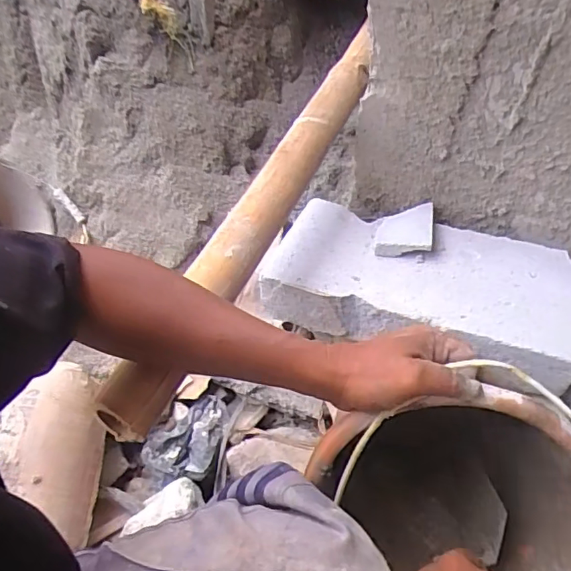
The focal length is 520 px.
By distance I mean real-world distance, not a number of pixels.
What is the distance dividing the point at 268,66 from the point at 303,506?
2.310 feet

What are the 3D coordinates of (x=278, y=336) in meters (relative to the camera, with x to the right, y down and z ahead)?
(-0.005, 0.039, 0.405)

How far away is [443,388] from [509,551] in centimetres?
27.1

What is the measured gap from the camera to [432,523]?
1.914 feet

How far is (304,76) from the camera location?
892 mm

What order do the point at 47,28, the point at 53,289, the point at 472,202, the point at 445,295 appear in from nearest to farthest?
the point at 53,289, the point at 445,295, the point at 472,202, the point at 47,28

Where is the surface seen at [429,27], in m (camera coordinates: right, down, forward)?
(0.150, -0.268, 0.544)

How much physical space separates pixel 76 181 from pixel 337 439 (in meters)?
0.633

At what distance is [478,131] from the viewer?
2.062 feet

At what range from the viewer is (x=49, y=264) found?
0.360 metres

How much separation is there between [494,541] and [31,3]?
0.940 meters

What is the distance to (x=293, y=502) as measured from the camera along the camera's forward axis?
0.368 metres

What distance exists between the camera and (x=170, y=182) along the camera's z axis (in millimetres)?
791

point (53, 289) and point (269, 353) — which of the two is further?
point (269, 353)

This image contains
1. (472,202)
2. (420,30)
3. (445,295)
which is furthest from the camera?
(472,202)

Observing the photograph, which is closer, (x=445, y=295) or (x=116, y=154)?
(x=445, y=295)

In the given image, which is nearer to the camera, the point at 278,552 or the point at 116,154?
the point at 278,552

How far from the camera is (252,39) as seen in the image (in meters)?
0.811

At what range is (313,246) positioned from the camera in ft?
2.321

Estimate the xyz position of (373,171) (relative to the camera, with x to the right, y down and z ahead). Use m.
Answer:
(0.125, -0.163, 0.743)

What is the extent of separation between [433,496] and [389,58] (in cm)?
50.2

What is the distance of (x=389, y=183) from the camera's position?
29.55 inches

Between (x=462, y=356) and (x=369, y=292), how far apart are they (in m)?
0.246
